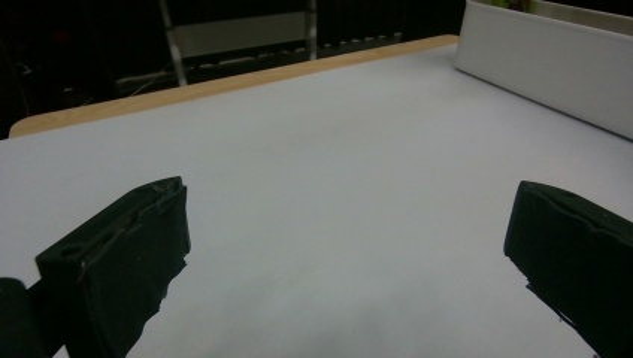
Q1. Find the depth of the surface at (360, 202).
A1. About 264 mm

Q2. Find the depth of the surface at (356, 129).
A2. About 354 mm

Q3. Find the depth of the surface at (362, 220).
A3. About 248 mm

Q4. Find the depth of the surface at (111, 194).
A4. About 265 mm

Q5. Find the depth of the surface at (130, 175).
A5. About 285 mm

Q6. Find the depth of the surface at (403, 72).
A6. About 486 mm

